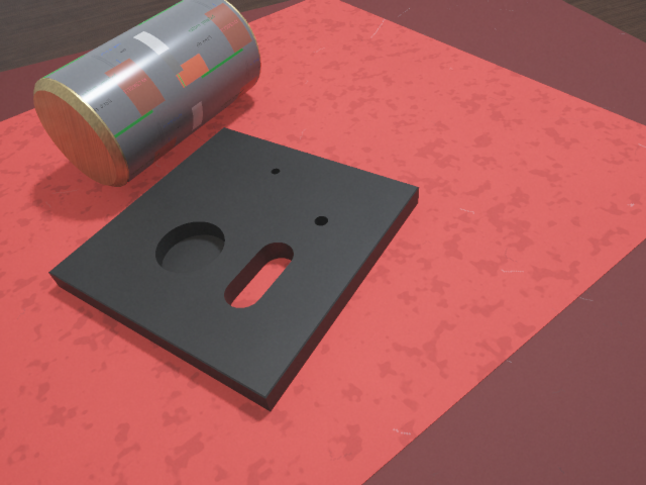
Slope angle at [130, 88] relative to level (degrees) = 49 degrees
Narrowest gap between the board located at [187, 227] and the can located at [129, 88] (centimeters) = 1.2 cm
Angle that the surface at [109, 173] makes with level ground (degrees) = 90 degrees
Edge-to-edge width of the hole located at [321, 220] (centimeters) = 0.7 cm
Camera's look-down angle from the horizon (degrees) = 46 degrees
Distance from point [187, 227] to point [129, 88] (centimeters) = 7.8 cm
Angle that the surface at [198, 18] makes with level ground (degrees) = 26 degrees
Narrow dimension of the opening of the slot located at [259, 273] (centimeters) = 1.7 cm
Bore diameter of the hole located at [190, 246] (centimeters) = 3.3 cm
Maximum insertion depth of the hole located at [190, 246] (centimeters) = 0.9 cm
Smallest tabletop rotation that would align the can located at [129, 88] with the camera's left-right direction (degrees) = 56 degrees
